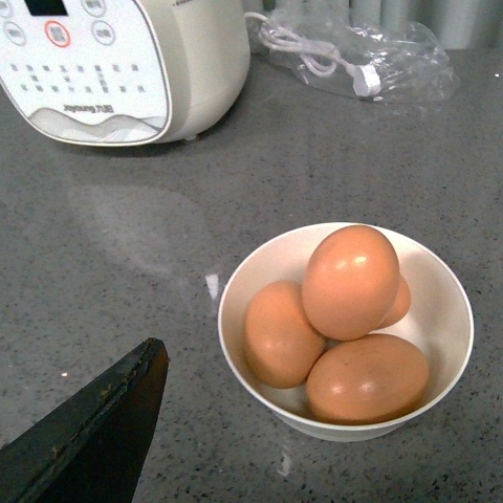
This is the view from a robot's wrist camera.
In which direction and by how much should the end effector translate sideways to align with the smooth orange-brown egg at pixel (351, 275), in millimetres?
=> right by 15 mm
Distance the end effector must still advance to come level with the white bowl at pixel (437, 324)?
A. 185 mm
B. 92 mm
=> B
Is the smooth orange-brown egg at pixel (351, 275) beyond where the jaws end up after a 200 mm advance along their pointing direction?
A. Yes
B. No
=> B
The white bowl at pixel (437, 324): left or right of the hand?
A. right
B. left
=> A
